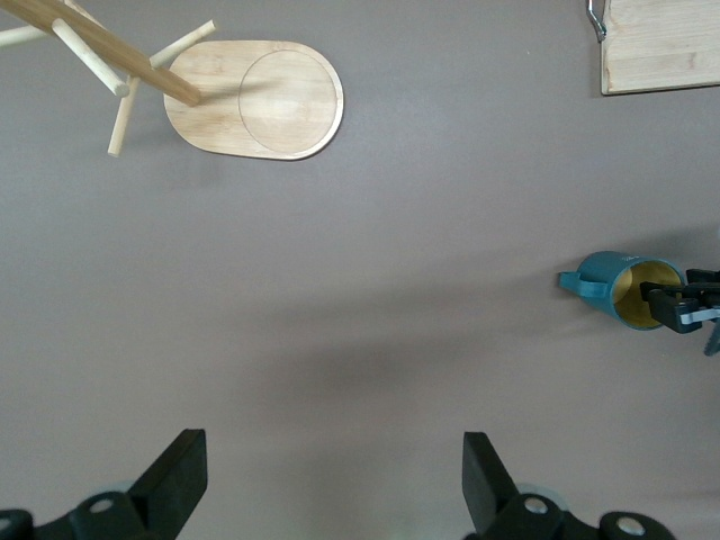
Turn this photo upside down. Is the handle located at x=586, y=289 then to the left or right of the gripper? Return JSON. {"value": "left"}
Which side edge, right or left, would the handle leave the frame through if it took the shortest horizontal path out? Return JSON. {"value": "right"}
Does dragging the cup rightward take it away from the middle of the image? Return JSON. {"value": "yes"}
With the least rotation, the arm should get the cup off the edge of the image. Should the camera yaw right or left? Return JSON. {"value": "left"}
